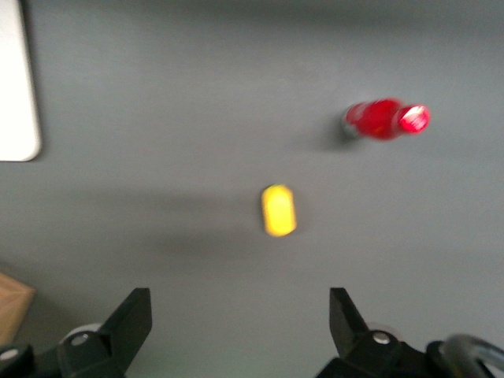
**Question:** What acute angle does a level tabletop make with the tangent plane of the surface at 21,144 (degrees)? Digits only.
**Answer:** 0

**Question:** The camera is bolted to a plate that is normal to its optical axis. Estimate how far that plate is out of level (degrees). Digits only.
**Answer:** 13

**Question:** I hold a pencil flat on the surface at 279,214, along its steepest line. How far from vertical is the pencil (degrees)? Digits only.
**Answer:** 85

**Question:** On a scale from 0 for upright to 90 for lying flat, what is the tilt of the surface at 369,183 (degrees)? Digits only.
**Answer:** 90

